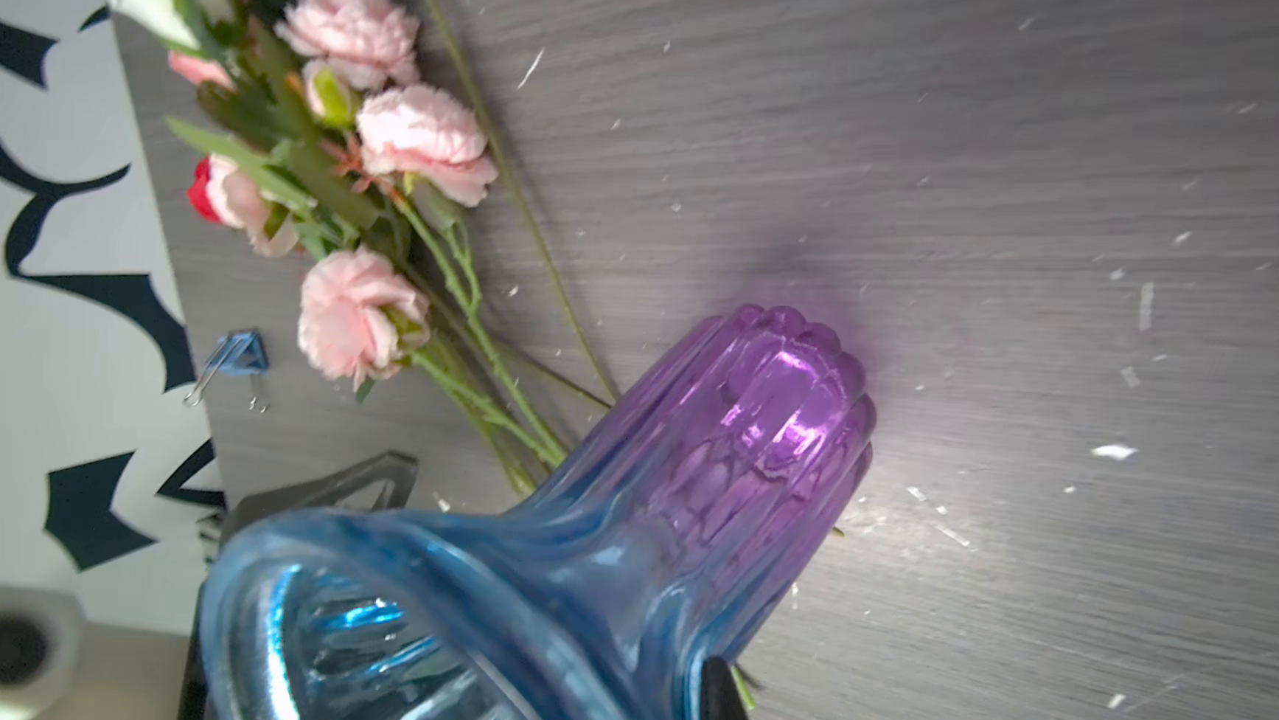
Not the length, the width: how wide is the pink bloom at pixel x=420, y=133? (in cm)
The pink bloom at pixel x=420, y=133: about 4.6 centimetres.
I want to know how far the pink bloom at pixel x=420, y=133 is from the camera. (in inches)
Close to 10.0 inches.
